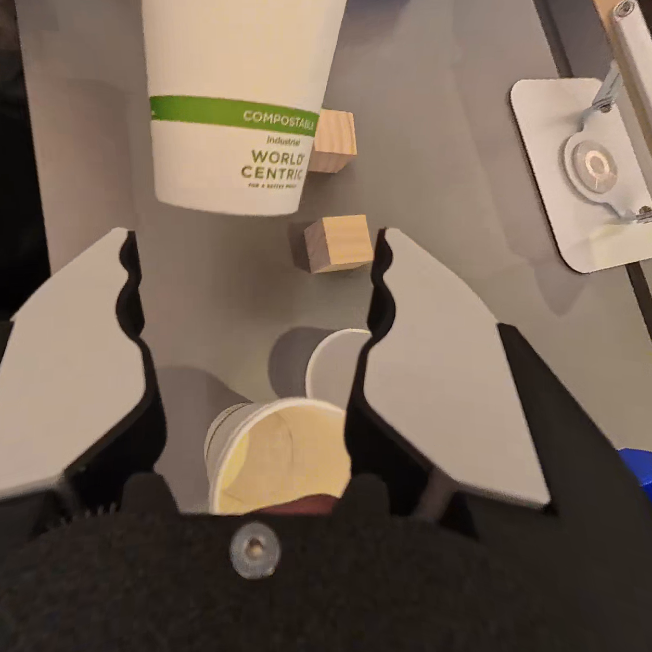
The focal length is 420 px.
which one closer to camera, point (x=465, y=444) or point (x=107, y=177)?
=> I'd say point (x=465, y=444).
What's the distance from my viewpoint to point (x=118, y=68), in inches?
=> The depth is 11 inches.
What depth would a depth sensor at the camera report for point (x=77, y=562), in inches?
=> 2 inches, roughly.
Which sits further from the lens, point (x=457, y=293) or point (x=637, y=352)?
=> That would be point (x=637, y=352).
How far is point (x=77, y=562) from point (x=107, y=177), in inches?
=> That's roughly 12 inches.
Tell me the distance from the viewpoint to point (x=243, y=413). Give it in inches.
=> Looks like 10 inches.
